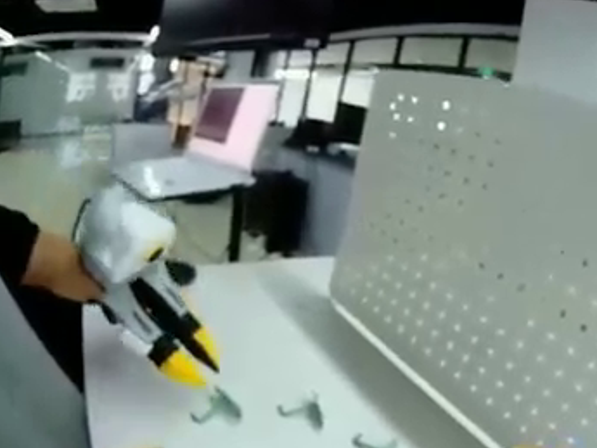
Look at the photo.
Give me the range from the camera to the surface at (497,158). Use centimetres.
approx. 32.7 centimetres
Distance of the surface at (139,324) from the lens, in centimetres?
approx. 30.4 centimetres
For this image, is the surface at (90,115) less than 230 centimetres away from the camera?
no
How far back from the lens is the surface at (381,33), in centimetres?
approx. 441.1 centimetres
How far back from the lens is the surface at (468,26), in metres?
approx. 3.175 metres
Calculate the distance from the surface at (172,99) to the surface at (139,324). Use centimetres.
approx. 439.7 centimetres
